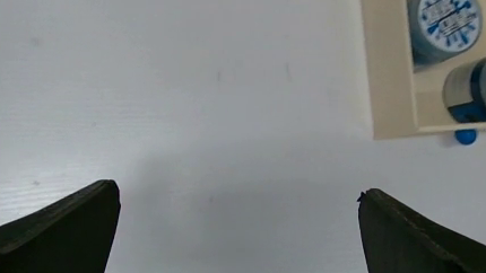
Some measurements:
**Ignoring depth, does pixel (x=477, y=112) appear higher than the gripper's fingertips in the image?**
yes

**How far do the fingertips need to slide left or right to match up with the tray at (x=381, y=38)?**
right 117mm

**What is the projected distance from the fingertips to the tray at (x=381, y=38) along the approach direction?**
242mm

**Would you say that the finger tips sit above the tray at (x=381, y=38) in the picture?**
no

